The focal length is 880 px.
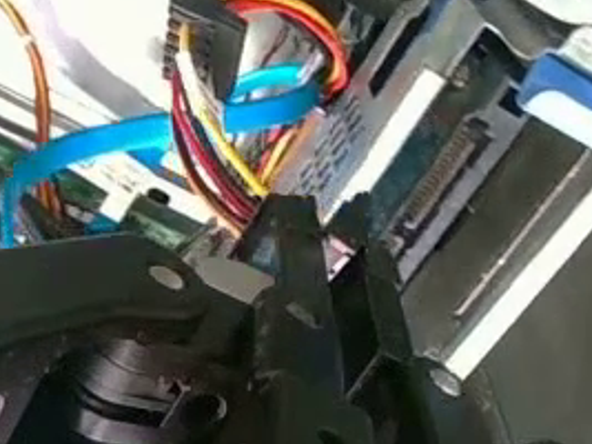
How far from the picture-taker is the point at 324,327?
122mm

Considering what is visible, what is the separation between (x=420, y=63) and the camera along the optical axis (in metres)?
0.169

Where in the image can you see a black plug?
(198,9)

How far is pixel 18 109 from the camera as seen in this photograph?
0.308 metres

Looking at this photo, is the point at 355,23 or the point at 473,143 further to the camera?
the point at 355,23

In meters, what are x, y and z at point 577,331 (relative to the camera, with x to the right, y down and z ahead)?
(0.082, 0.032, 0.259)

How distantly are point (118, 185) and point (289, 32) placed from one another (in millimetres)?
73

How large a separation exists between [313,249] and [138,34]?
18.7cm

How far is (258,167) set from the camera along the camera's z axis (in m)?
0.252

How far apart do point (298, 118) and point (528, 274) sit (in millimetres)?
72

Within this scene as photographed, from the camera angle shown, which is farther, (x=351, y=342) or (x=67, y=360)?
(x=351, y=342)

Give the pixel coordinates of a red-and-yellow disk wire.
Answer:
(231, 160)

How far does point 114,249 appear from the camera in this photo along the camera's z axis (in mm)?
110

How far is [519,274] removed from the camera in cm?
17.6

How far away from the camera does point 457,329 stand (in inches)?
7.22

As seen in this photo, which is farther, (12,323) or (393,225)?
(393,225)

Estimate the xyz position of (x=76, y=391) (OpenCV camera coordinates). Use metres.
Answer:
(-0.027, 0.021, 0.105)

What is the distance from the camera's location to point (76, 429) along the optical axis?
0.341ft

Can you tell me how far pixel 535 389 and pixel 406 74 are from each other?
13.1cm
